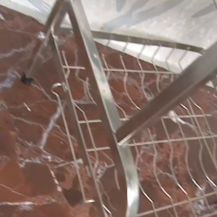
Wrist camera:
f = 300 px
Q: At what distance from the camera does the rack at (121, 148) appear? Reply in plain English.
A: Maybe 10.1 in.
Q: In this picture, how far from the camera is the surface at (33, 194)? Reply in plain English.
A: Somewhere near 13.7 in.
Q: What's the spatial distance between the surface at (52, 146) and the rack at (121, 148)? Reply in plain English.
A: I get 6.6 in.
